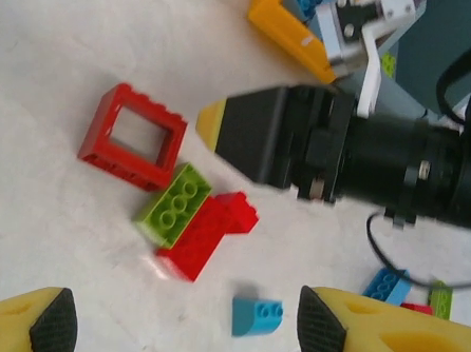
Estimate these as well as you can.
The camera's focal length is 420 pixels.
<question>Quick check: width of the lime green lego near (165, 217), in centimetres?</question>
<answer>Approximately 3.1 centimeters.</answer>
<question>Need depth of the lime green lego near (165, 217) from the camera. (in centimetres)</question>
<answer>Approximately 32.0 centimeters.</answer>
